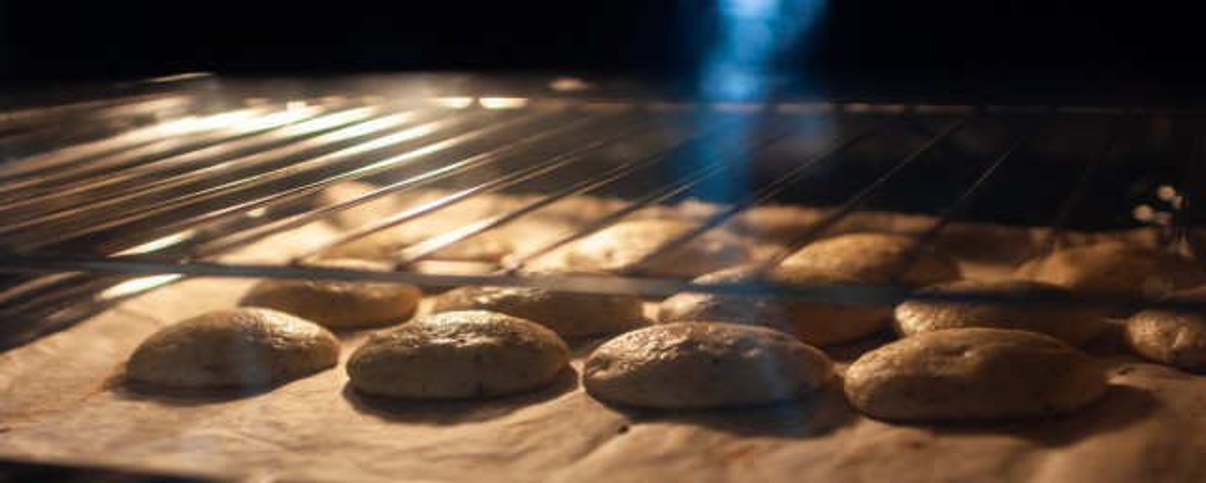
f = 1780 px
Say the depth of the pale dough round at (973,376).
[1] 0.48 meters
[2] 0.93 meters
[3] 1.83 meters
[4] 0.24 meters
[1] 0.48 meters

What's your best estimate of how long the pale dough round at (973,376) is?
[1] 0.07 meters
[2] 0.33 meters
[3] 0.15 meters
[1] 0.07 meters

